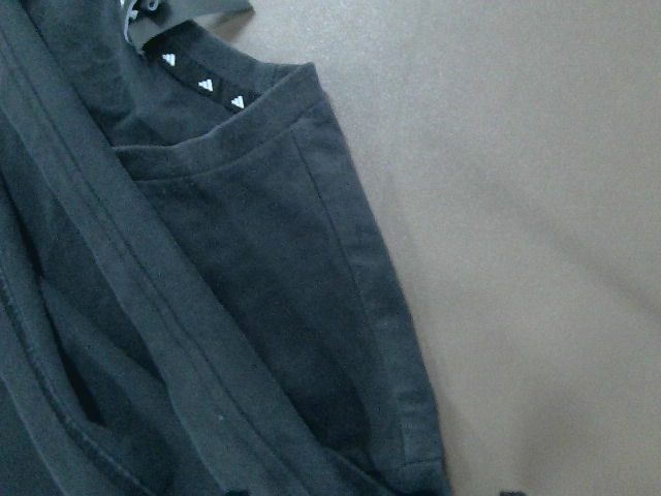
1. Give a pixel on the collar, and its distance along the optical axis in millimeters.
(202, 83), 204 mm
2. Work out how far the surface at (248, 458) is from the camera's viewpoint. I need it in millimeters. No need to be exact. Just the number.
157
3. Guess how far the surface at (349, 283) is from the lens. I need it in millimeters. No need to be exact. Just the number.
172
